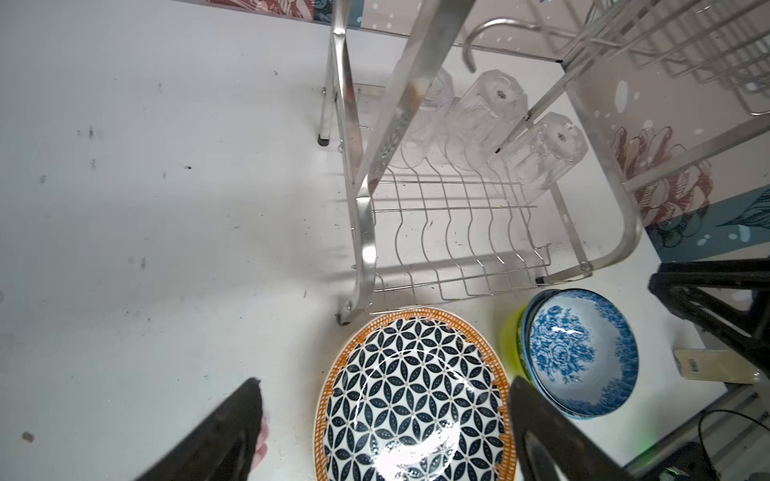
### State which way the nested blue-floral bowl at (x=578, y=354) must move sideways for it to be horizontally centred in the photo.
left

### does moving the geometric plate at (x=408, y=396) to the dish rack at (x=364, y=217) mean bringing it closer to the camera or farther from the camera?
closer

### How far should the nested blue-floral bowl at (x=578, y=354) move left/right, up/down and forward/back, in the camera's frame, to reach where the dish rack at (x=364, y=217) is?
left by 24.8 cm, then up by 14.6 cm, then back by 13.2 cm

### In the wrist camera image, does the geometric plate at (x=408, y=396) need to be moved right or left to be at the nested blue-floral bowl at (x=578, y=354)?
right

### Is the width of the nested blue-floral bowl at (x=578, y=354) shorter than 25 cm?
yes

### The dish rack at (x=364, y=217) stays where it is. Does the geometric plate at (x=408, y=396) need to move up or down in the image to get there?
up

